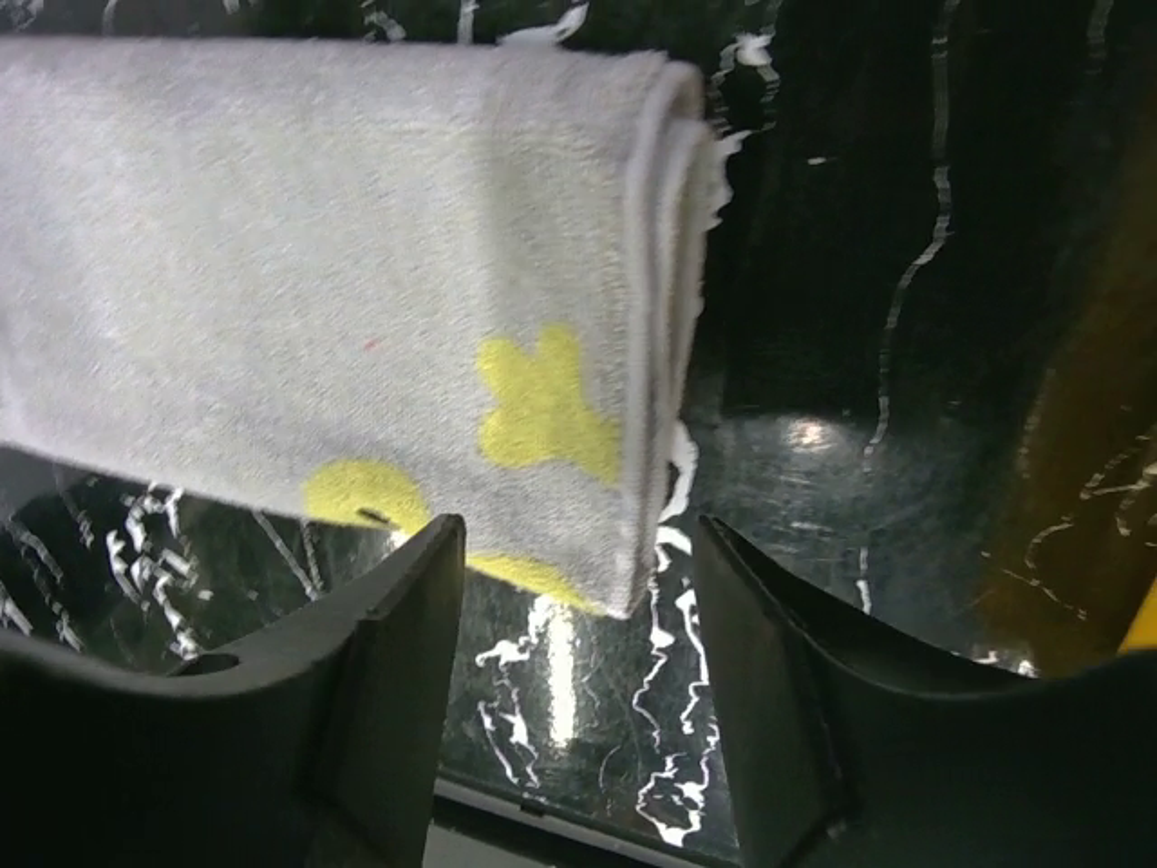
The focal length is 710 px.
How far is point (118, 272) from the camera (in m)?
0.186
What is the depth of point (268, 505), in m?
0.205
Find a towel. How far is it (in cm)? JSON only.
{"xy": [328, 281], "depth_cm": 16.4}
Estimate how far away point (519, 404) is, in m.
0.161
